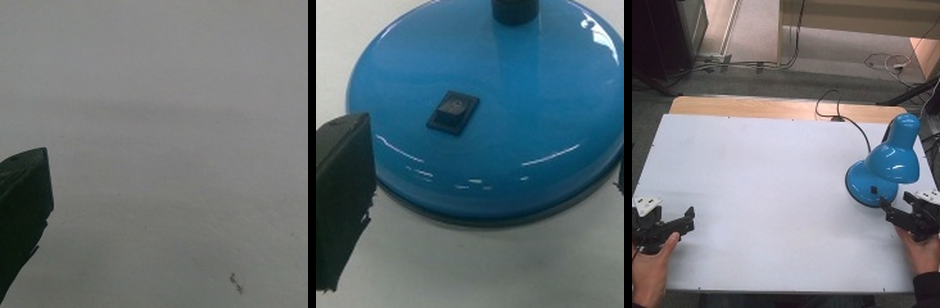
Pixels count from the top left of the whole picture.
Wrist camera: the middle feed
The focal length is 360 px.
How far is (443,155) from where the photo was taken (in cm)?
14.5

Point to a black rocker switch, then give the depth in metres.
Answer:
[453, 112], 0.152 metres

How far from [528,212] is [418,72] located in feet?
0.271

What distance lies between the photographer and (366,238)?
15.3 centimetres

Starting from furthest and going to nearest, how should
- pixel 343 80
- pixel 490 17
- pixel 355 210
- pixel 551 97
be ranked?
1. pixel 343 80
2. pixel 490 17
3. pixel 551 97
4. pixel 355 210

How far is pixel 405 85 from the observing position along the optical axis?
6.61 inches

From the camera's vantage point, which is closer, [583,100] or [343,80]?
[583,100]

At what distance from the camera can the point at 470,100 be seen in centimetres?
15.6

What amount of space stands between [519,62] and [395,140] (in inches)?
2.70

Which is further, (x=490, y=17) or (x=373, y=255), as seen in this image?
(x=490, y=17)

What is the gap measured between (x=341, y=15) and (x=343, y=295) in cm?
19.4

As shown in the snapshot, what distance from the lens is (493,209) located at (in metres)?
0.143

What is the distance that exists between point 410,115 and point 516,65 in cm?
5.5

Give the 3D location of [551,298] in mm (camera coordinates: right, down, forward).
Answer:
(29, 52, 132)

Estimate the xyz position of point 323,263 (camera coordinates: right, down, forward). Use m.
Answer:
(-0.030, 0.022, 0.074)

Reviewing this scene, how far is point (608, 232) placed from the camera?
0.471 feet

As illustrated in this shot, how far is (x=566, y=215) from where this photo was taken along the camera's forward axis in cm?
15.0

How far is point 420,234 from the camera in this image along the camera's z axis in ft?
0.499
